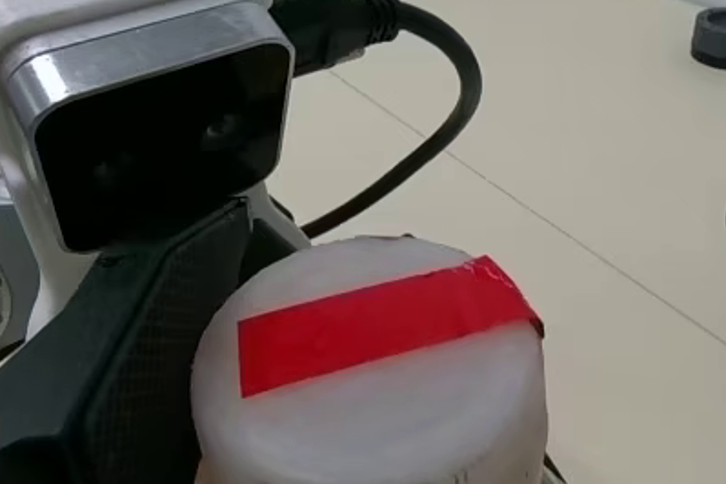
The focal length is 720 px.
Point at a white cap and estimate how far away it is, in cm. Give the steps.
Pixel: (373, 388)
Endpoints: (193, 412), (546, 412)
Span in the image = 546 - 193 = 353 px
True span ≈ 3.9 cm
Depth = focal length × true span / span in the image = 720 × 3.9 / 353 = 8.0 cm
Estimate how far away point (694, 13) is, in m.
0.701
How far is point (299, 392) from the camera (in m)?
0.078
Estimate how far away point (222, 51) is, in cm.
10.4
